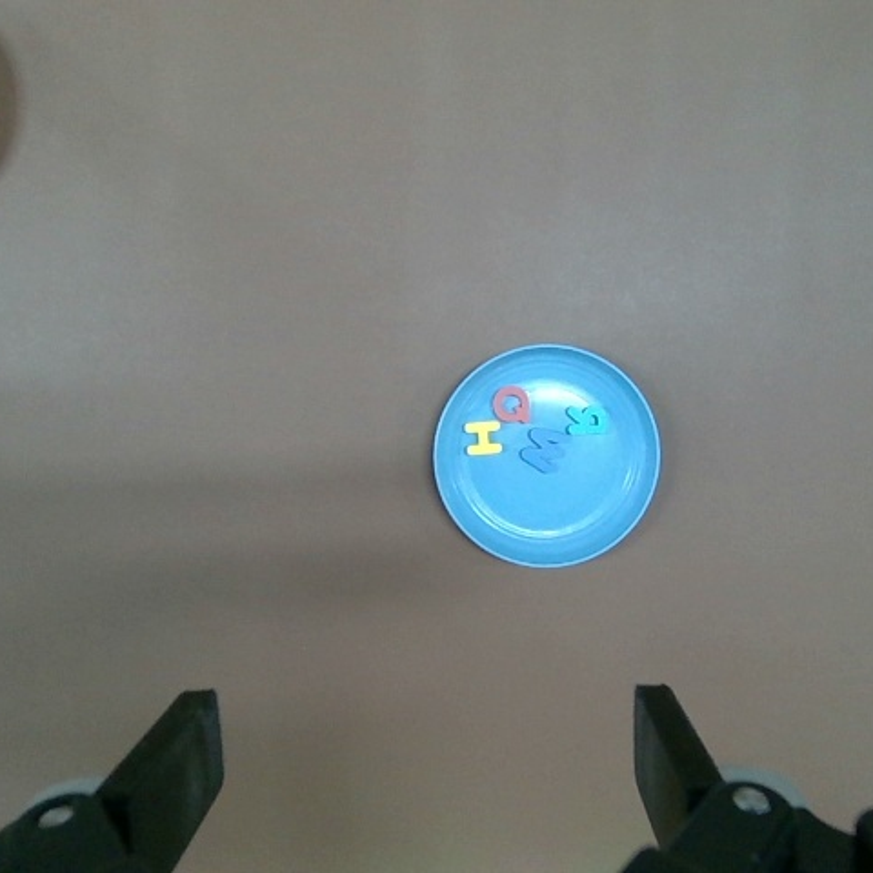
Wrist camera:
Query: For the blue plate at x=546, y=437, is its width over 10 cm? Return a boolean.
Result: true
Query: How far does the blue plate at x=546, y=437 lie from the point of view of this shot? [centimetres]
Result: The blue plate at x=546, y=437 has a depth from the camera of 62.8 cm.
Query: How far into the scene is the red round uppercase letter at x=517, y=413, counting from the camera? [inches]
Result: The range from the camera to the red round uppercase letter at x=517, y=413 is 24.7 in.
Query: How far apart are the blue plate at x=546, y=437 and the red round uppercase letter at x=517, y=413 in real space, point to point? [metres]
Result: The distance from the blue plate at x=546, y=437 to the red round uppercase letter at x=517, y=413 is 0.033 m.
